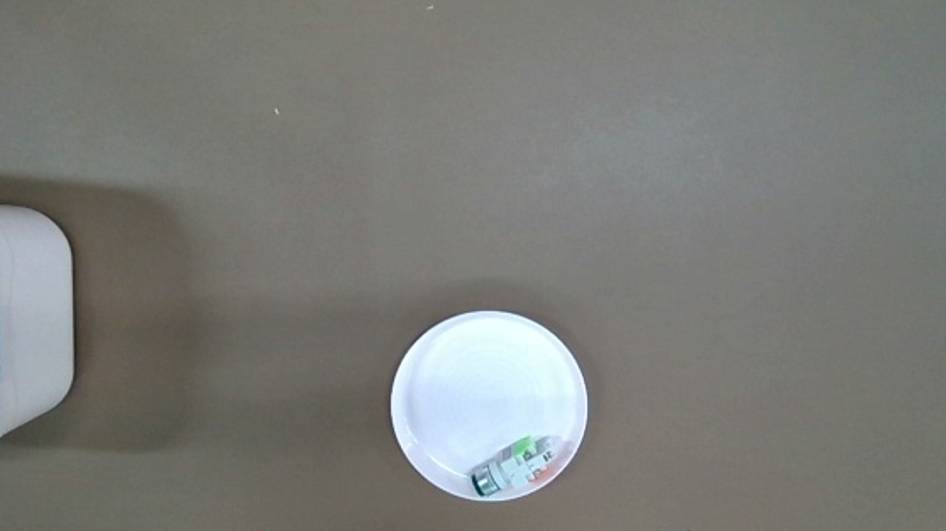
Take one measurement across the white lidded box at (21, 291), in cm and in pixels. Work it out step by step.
Physical size ≈ 18.5 cm
Opposite edges: (21, 208), (21, 425)
Size in the image = 425 − 208 = 217 px
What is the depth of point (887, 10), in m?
0.576
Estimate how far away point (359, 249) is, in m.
0.613
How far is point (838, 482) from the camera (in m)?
0.639
